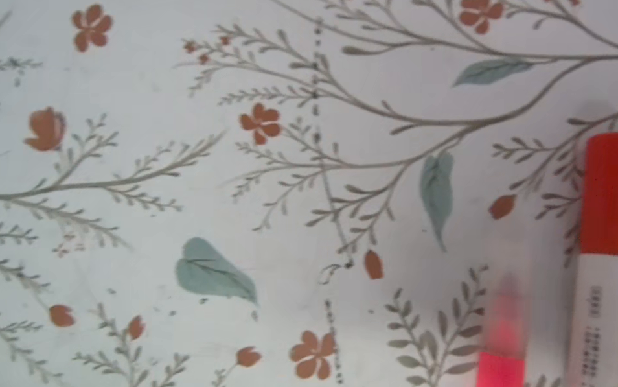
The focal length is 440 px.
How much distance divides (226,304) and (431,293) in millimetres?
74

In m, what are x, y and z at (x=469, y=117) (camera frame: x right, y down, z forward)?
(0.059, -0.025, 0.157)

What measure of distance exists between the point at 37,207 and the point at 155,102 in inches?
2.23

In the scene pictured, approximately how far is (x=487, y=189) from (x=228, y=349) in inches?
4.23

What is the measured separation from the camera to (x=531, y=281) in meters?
0.145

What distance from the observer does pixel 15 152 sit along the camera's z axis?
17.8 cm

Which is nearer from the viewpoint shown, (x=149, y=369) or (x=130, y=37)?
(x=149, y=369)

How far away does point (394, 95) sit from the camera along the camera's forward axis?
0.532 ft

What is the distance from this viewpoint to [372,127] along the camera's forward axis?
0.161 metres

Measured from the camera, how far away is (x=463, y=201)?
0.152 meters

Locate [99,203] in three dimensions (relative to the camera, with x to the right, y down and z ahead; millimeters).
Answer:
(-76, 4, 170)

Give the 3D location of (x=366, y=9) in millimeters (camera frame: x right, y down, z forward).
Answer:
(23, -63, 169)

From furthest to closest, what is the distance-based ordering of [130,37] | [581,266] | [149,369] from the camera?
[130,37]
[149,369]
[581,266]

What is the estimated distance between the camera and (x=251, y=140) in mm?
166

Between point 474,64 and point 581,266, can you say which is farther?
point 474,64

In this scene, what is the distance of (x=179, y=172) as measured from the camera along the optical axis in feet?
0.551

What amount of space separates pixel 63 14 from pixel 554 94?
186 mm

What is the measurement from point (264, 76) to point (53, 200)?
8.9 centimetres

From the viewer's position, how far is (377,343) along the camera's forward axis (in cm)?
14.8

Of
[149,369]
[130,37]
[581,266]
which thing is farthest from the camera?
[130,37]

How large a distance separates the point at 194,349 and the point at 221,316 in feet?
0.049

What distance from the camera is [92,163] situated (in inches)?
6.81

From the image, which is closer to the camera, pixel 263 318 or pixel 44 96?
pixel 263 318
